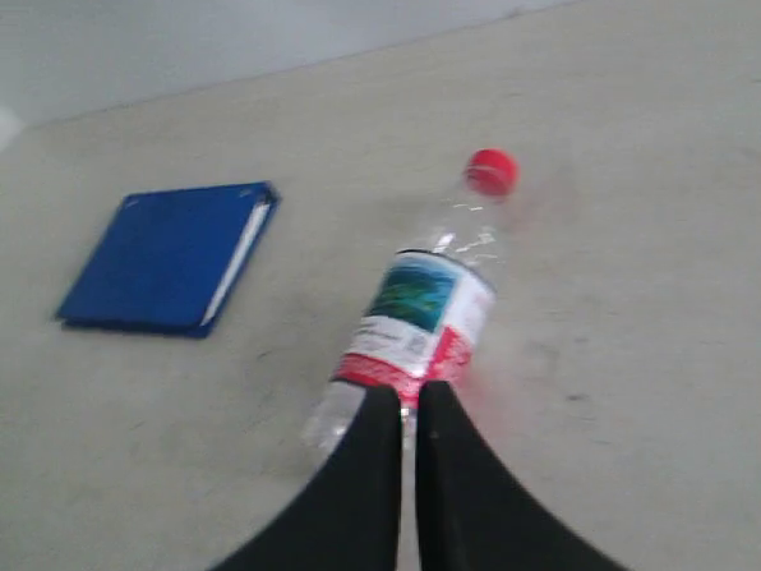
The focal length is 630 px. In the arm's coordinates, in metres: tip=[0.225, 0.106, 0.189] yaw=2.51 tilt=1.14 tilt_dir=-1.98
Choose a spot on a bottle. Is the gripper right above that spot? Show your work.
Bottle: pixel (415, 337)
Where the gripper would land: below the picture
Gap right in the picture ≈ -0.060 m
Gap up in the picture ≈ 0.132 m
Picture right, in the arm's axes = (cos(yaw), sin(yaw)) = (cos(2.51), sin(2.51)) = (-0.807, 0.590)
Picture up, in the arm's axes = (-sin(yaw), cos(yaw)) = (-0.590, -0.807)
Move = gap right · picture right + gap up · picture up = -0.060 · (-0.807, 0.590) + 0.132 · (-0.590, -0.807) = (-0.029, -0.142) m
Target = tip + move = (0.225, 0.106) + (-0.029, -0.142) = (0.196, -0.036) m
Distance to move = √((-0.029)² + (-0.142)²) = 0.145 m
Lined up (within 0.02 m)? 0.145 ≥ 0.02, so no
